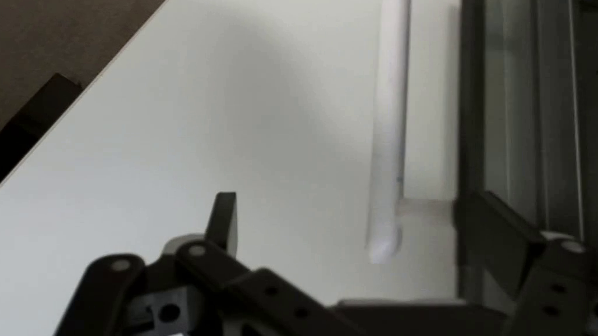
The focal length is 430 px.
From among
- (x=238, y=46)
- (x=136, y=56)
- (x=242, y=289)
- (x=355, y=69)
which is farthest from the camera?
(x=355, y=69)

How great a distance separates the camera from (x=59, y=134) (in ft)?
0.820

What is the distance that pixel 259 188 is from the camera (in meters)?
0.281

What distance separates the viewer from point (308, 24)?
0.309 metres

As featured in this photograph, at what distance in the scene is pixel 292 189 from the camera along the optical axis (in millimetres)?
288

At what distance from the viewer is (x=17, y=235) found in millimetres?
235

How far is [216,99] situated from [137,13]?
0.916 m

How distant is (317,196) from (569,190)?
174mm

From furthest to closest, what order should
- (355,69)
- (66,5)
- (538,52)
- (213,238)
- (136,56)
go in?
(66,5)
(538,52)
(355,69)
(136,56)
(213,238)

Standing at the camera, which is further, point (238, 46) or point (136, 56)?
point (238, 46)

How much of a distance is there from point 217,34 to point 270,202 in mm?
120

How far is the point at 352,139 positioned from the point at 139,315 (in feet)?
0.739

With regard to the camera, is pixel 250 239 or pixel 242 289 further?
pixel 250 239

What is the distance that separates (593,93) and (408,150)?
0.424 ft

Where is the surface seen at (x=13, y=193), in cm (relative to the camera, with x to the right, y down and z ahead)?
(-16.5, 1.5, 23.8)

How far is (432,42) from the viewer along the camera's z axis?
1.110 ft

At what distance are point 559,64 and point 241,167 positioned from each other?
24.8 cm

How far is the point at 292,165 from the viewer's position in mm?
290

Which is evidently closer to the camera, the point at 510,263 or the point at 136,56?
the point at 510,263

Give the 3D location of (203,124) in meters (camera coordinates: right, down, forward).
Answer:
(-0.062, -0.029, 0.276)

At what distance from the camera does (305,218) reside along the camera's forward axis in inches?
11.31

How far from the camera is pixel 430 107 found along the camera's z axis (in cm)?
32.9

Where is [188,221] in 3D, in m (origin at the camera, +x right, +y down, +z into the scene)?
(-0.069, 0.033, 0.264)
